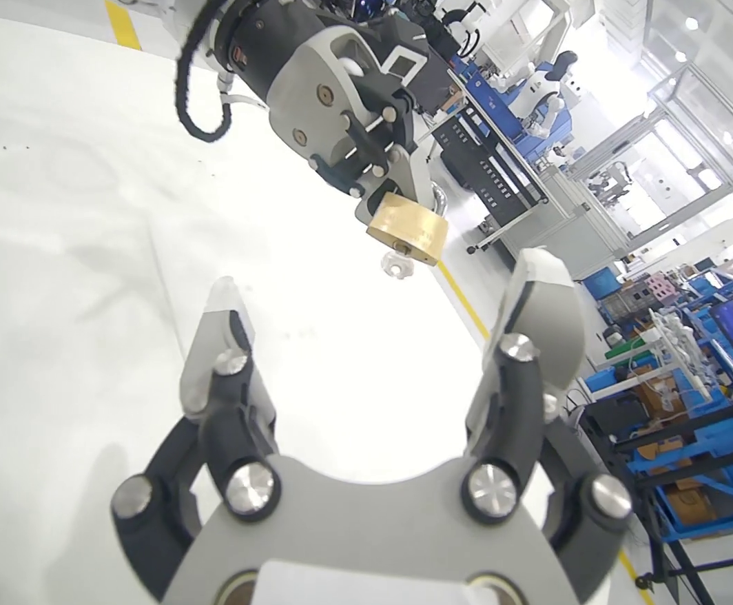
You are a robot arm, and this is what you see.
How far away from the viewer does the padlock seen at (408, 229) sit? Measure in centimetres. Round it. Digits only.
20
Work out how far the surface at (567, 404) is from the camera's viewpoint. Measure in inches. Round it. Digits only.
93
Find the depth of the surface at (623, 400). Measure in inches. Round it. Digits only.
77
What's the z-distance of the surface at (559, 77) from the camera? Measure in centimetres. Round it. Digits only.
273
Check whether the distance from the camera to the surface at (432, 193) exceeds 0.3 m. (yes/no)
No
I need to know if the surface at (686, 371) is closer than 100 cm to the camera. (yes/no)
No
